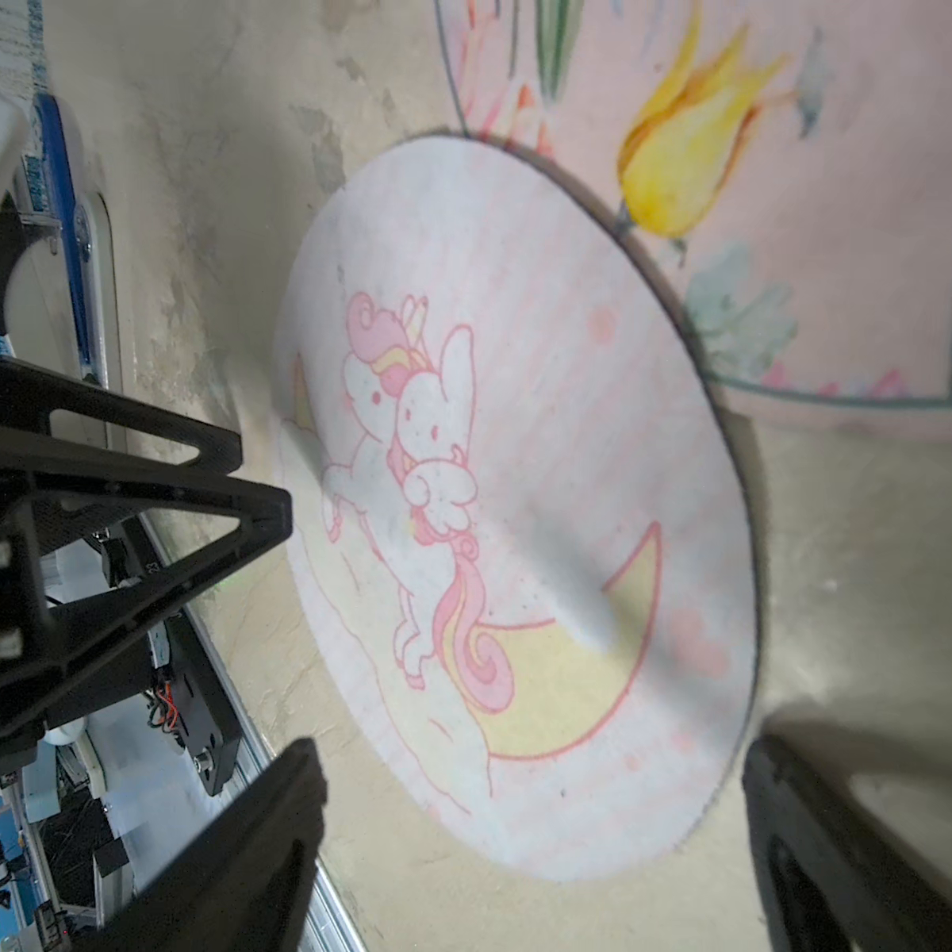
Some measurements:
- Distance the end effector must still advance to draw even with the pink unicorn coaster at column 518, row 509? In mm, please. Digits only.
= 48
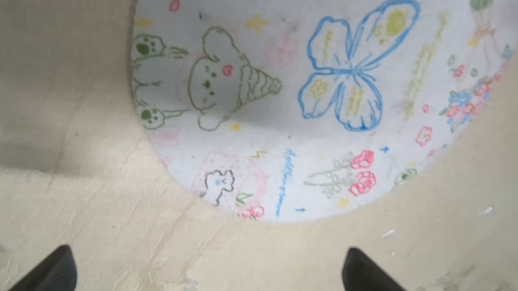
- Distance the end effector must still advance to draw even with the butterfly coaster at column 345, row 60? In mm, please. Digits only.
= 57
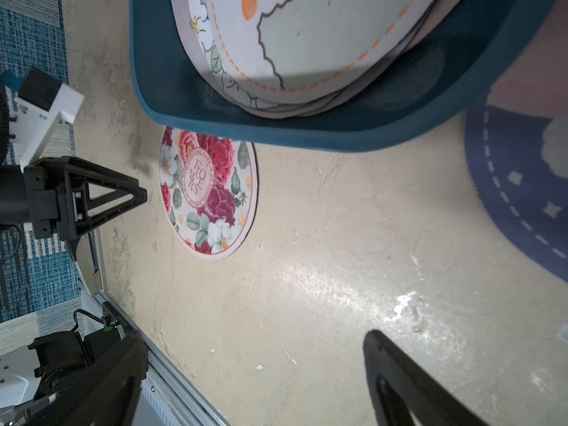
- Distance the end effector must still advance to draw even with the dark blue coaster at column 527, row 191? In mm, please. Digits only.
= 49
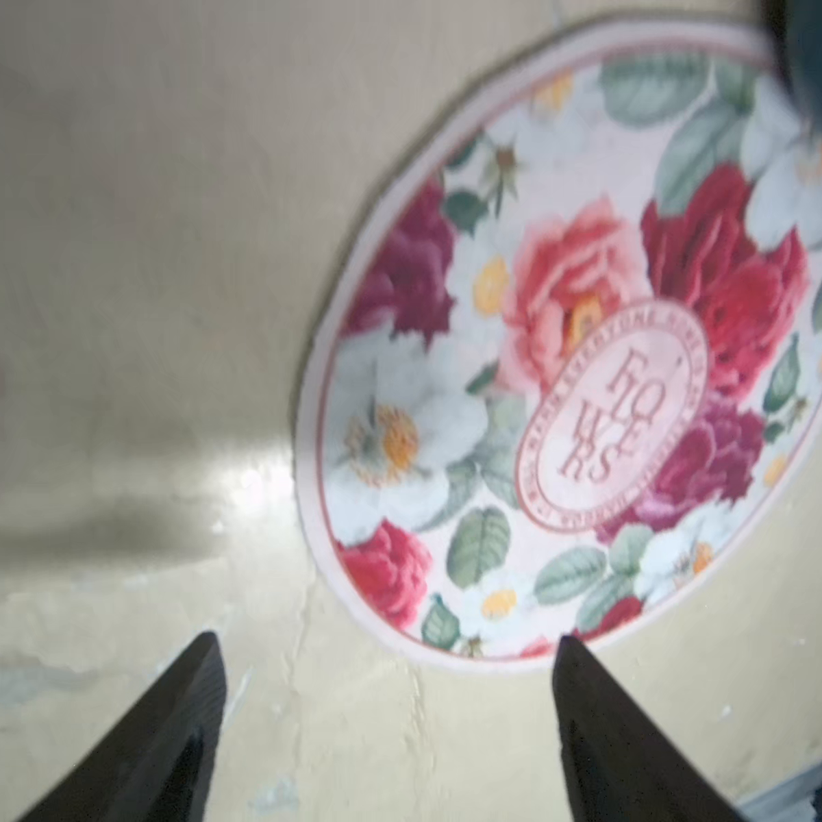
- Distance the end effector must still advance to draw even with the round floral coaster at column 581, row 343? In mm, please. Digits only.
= 47
